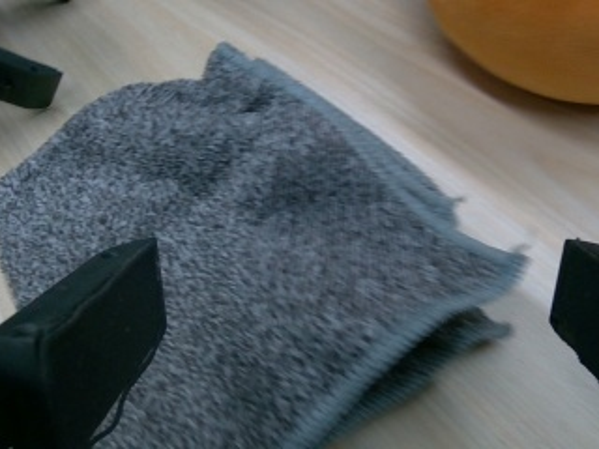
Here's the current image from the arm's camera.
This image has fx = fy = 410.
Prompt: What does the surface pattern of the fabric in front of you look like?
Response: It has a mottled, speckled look in dark and light grey.

Prompt: How do the cloth at <234, 244> and the point at <420, 34> compare, which is closer to the camera?
Response: the cloth at <234, 244>

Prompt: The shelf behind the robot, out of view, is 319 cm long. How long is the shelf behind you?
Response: 319 cm

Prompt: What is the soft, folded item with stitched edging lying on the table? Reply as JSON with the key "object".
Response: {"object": "cloth"}

Prompt: I want to know how far the spot at <581, 43> is from the camera. Report lengths in inches. Roughly is fine.
Response: 5 inches

Prompt: Say the depth of the point at <72, 25>. Report lengths in inches. Roughly is fine.
Response: 10 inches

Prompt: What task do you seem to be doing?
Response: Possibly picking up or folding a cloth

